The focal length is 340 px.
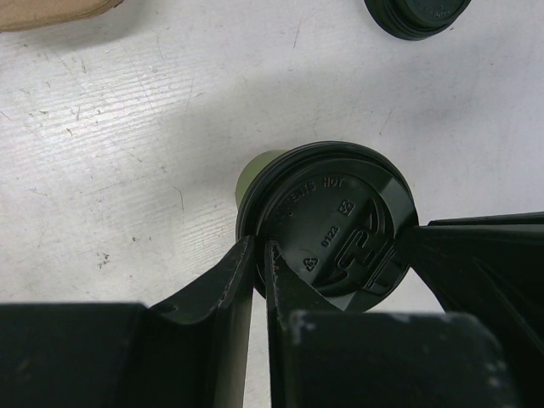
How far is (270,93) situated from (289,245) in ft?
0.455

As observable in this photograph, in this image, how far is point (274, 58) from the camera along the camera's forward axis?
240 millimetres

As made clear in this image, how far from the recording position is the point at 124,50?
0.216 metres

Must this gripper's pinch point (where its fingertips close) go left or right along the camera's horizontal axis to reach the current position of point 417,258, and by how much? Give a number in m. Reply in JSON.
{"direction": "right", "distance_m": 0.069}

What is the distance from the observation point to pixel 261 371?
308mm

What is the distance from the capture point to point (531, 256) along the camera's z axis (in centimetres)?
10.2

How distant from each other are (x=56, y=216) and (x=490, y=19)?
37.3 cm

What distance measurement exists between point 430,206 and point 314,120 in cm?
14.1

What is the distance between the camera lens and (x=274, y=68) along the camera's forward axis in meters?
0.242

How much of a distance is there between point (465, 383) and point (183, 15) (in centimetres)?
24.9

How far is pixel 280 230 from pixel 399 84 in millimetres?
192

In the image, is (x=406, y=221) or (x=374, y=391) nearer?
(x=374, y=391)

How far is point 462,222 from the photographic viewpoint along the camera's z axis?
144mm

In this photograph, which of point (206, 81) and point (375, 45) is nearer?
point (206, 81)

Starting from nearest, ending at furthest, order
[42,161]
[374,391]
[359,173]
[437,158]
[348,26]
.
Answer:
1. [374,391]
2. [359,173]
3. [42,161]
4. [348,26]
5. [437,158]

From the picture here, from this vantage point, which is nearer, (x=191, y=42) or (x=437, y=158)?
(x=191, y=42)

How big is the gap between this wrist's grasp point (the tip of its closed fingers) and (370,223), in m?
0.053

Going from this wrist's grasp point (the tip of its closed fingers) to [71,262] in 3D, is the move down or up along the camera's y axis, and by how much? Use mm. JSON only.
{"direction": "down", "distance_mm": 22}

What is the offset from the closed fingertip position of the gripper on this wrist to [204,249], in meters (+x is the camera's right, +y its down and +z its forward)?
(-0.047, 0.016, 0.114)

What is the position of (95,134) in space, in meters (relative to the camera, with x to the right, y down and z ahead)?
(-0.118, -0.049, 0.224)

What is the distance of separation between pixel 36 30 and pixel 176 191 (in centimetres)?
12.9

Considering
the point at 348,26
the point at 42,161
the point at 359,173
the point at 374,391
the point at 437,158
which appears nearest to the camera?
the point at 374,391

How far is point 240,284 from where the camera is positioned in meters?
0.105

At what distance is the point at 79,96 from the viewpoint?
0.216 m

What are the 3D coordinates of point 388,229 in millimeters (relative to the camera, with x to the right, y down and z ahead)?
(55, 10, 157)

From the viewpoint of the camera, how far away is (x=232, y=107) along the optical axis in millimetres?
242

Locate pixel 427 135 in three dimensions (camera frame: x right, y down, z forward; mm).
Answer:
(136, -63, 288)
